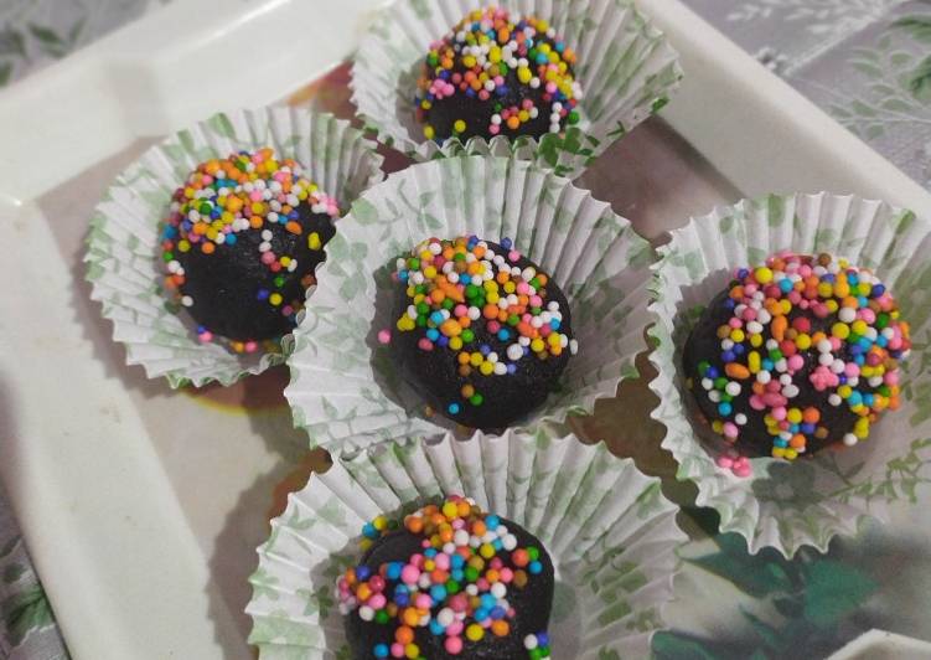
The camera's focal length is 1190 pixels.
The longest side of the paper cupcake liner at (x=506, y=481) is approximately 5.9 centimetres.
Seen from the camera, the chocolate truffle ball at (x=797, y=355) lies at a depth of 17.0 centimetres.
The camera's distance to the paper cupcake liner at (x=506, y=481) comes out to 17.4 centimetres.
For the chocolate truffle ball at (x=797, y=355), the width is 3.2 centimetres.
